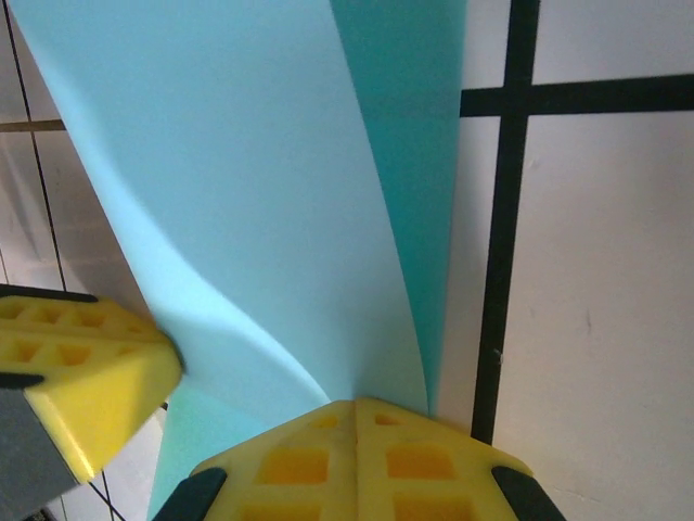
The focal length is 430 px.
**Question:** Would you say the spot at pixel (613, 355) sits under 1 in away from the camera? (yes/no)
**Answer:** no

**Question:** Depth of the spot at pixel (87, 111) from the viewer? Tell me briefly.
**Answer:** Maybe 5.5 in.

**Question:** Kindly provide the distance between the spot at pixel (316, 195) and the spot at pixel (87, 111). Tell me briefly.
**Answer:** It's about 4.1 in.

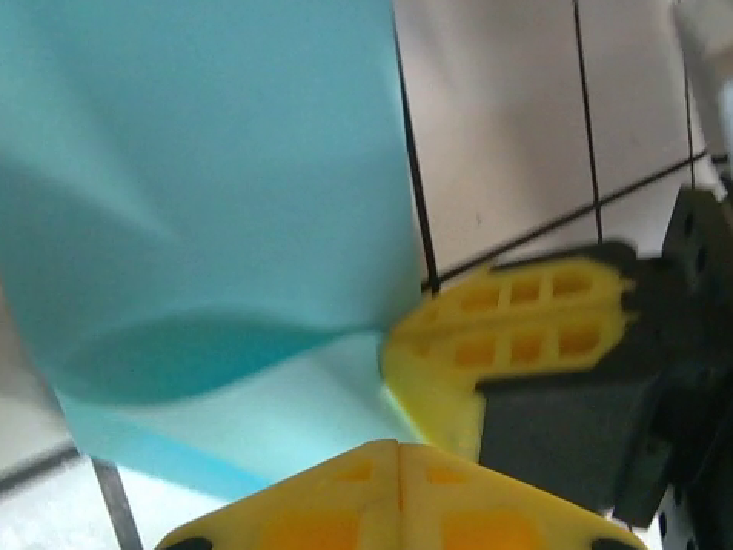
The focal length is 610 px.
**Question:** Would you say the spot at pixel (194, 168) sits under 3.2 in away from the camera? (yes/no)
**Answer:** no

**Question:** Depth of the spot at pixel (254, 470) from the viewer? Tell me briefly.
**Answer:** Maybe 5.5 in.

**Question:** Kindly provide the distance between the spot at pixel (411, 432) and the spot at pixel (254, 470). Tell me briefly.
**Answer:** It's about 1.8 in.

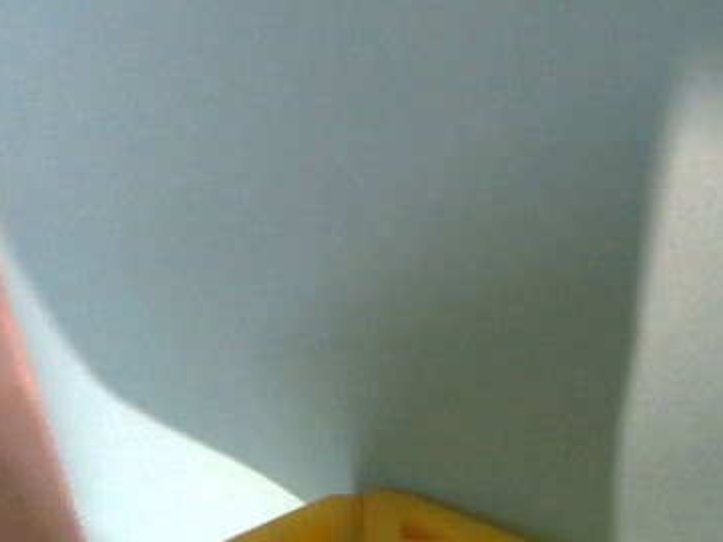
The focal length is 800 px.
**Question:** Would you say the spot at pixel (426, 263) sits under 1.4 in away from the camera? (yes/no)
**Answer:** no

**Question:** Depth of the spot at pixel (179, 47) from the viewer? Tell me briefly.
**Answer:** Maybe 3.7 in.

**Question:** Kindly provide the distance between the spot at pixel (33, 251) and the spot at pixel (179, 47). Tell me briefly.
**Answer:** It's about 2.1 in.

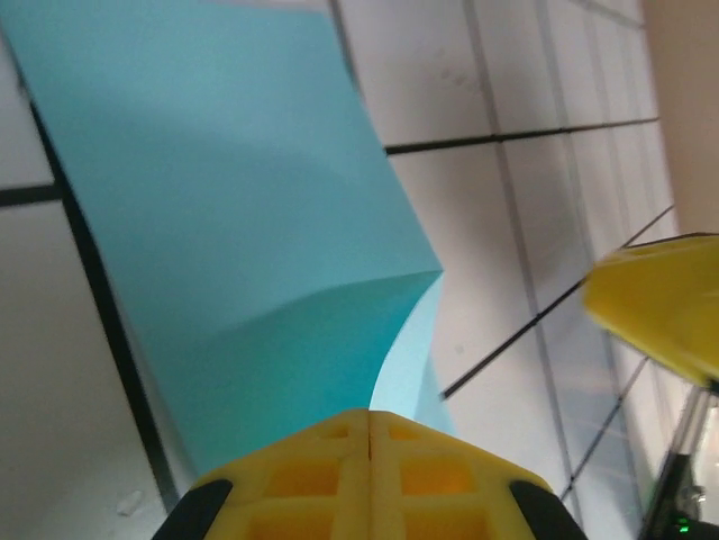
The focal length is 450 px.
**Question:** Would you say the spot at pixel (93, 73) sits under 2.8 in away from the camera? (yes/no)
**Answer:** no

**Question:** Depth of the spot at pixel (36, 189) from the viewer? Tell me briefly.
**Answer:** Maybe 3.6 in.

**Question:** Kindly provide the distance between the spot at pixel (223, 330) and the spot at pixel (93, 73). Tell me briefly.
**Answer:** It's about 2.7 in.

